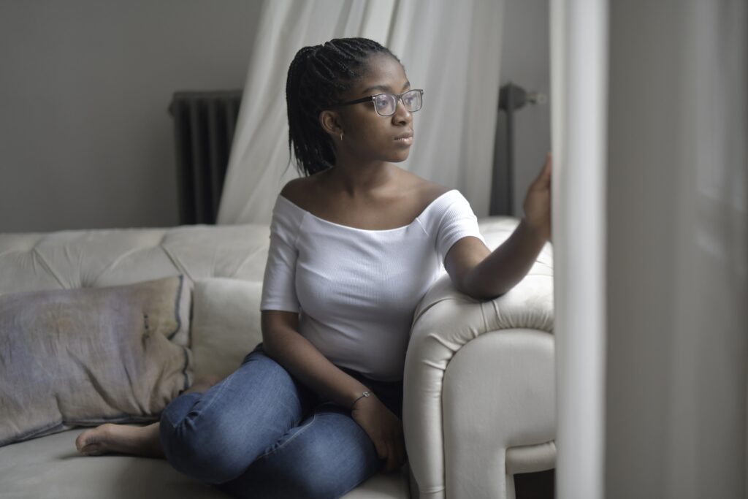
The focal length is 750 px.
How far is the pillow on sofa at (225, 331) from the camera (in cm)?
131.2
